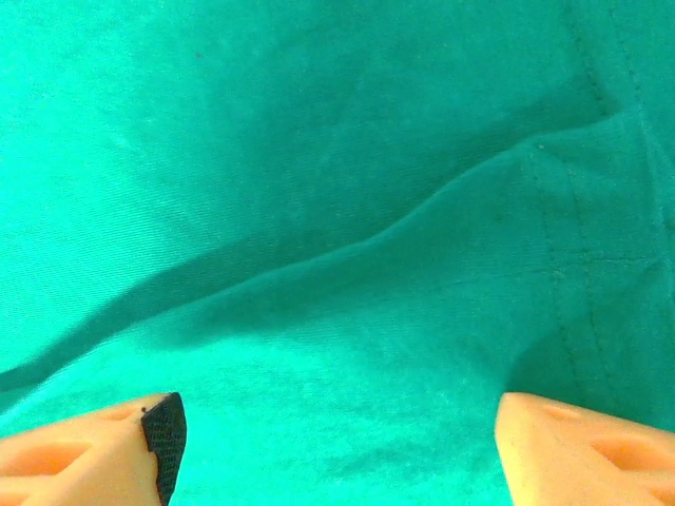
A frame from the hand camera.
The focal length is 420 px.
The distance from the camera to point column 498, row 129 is 8.8 centimeters.
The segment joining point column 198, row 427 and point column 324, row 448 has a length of 3.4 centimeters.
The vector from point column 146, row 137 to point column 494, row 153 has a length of 7.9 centimeters.
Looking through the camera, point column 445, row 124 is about 9.0 centimeters away.
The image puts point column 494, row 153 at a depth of 8.9 centimeters.
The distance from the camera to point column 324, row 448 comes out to 10.4 centimeters.
